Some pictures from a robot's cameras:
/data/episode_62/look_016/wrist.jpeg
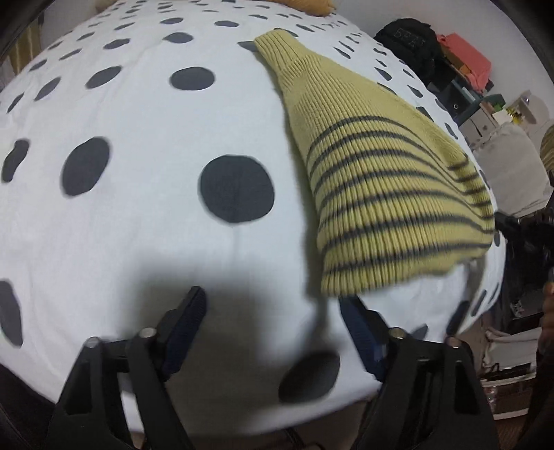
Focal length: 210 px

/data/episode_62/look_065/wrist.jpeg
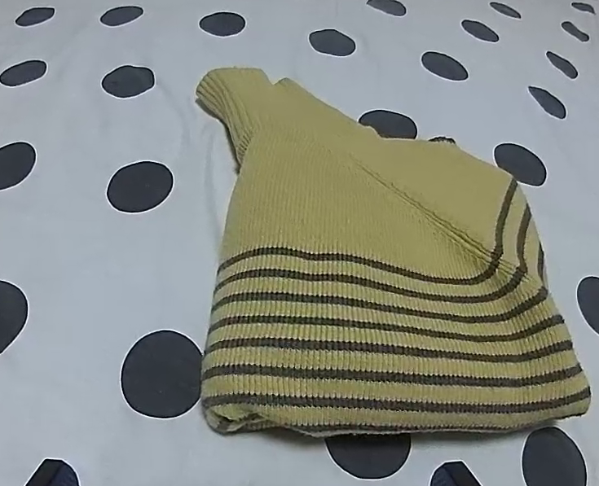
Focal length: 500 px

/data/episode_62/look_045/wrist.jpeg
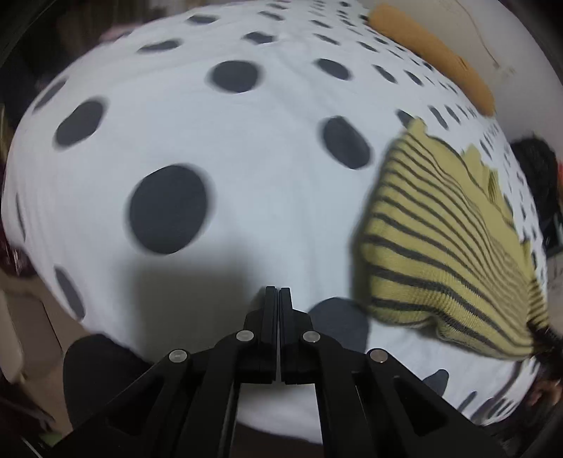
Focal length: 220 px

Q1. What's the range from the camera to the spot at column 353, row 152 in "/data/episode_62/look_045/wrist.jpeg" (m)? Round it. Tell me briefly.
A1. Somewhere near 0.18 m.

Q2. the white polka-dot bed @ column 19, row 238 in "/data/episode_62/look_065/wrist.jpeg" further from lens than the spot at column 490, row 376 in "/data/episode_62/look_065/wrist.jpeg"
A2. Yes

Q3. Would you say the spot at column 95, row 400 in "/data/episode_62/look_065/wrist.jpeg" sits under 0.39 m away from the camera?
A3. Yes

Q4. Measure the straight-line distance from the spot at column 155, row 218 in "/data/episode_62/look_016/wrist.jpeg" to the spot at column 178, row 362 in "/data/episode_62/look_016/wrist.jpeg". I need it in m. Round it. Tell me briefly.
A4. About 0.09 m, straight-line.

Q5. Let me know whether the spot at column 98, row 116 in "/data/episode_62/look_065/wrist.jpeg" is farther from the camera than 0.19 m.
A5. Yes

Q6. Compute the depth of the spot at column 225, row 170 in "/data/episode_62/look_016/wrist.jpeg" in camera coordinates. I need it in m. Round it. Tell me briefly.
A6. Approximately 0.15 m.

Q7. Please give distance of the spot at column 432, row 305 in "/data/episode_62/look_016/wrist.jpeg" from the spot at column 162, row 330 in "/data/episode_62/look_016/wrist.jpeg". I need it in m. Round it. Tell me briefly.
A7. About 0.24 m.

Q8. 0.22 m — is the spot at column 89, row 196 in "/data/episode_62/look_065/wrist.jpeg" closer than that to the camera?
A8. No

